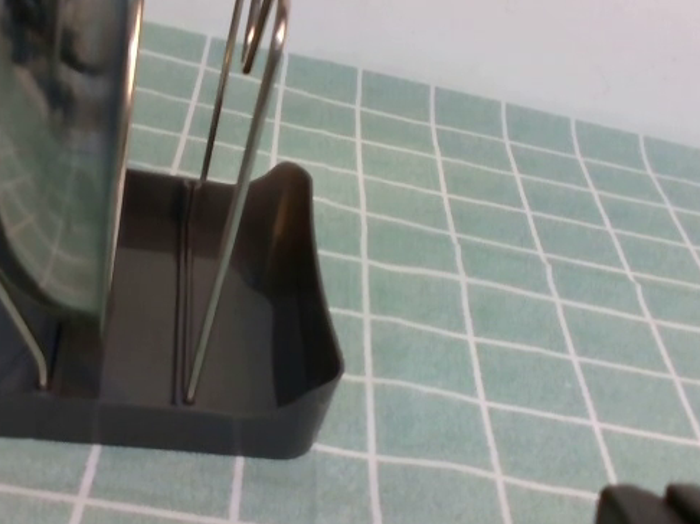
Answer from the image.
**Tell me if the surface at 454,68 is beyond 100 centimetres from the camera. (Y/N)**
N.

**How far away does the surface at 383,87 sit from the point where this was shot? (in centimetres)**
Somewhere near 73.4 centimetres.

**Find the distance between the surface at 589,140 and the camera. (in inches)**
Looks like 30.4 inches.

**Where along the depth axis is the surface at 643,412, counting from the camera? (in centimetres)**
Roughly 52.0 centimetres from the viewpoint.

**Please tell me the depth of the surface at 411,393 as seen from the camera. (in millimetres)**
It's roughly 474 millimetres from the lens.

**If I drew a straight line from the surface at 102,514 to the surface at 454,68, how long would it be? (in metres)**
0.531 metres or so.

